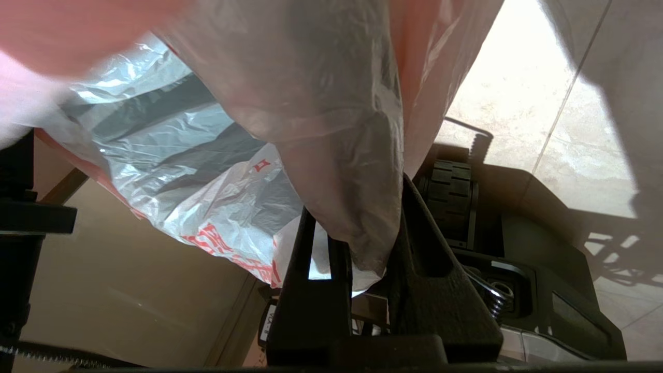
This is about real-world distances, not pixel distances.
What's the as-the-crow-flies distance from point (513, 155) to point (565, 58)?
6 inches.
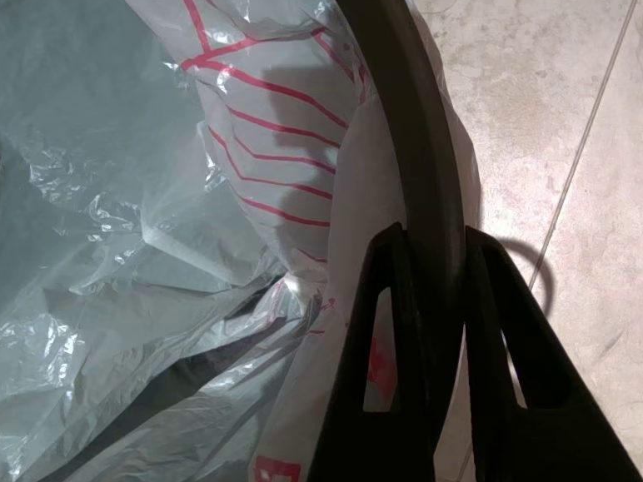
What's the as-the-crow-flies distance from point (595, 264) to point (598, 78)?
5 inches.
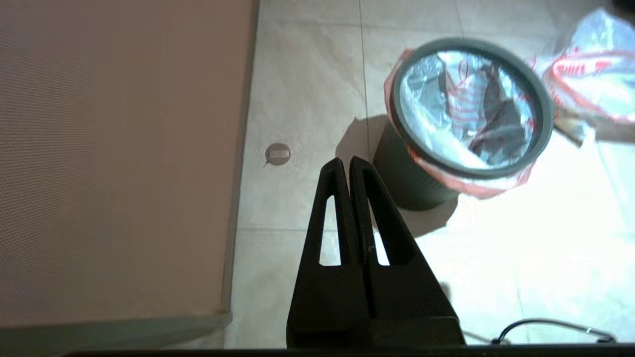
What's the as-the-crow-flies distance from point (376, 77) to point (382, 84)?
1 inch.
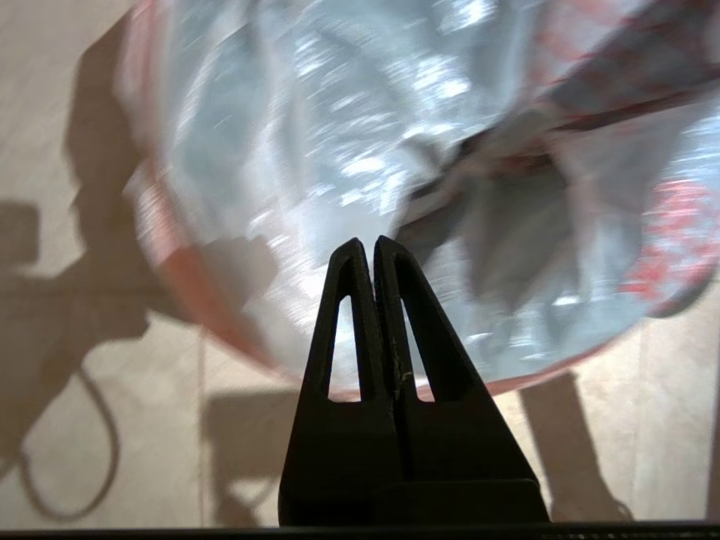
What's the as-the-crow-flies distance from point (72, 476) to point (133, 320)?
6 inches.
